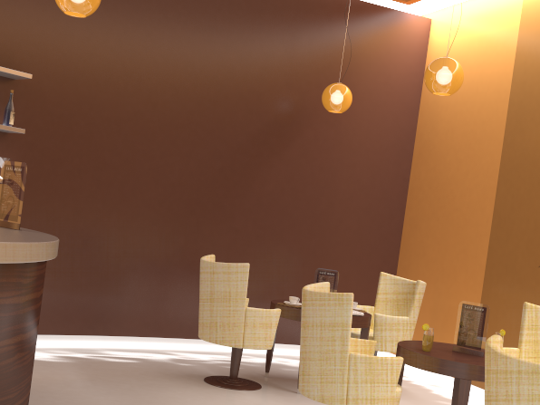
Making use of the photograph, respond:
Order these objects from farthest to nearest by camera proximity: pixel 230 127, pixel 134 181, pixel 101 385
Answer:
pixel 230 127, pixel 134 181, pixel 101 385

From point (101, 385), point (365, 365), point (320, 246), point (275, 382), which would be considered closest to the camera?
point (365, 365)

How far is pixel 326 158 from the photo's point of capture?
8.51 meters

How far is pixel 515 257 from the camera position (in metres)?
7.14

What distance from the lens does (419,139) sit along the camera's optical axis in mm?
8864

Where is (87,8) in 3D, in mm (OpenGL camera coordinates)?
(-1152, 1220, -5111)

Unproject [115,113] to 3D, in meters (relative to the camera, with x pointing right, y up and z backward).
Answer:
(-1.40, 0.80, -7.33)

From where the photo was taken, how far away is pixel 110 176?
7329 millimetres

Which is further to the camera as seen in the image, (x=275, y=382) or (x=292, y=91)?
(x=292, y=91)

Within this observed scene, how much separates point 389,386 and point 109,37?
4.24 meters

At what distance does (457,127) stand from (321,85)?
1.46 meters

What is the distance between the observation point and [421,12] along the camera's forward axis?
903 centimetres

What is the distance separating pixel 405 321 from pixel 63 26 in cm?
393

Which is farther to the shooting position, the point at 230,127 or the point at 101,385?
the point at 230,127

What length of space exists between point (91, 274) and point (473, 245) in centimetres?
360

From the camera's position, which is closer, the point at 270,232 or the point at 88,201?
the point at 88,201

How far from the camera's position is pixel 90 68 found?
7.14 m

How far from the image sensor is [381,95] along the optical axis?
8.75m

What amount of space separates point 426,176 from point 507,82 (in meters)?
1.44

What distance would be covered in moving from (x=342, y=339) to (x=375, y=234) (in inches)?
170

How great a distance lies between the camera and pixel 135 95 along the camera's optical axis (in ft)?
24.4

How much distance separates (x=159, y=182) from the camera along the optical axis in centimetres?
762

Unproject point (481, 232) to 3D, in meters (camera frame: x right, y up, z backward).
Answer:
(2.00, -0.29, -7.63)
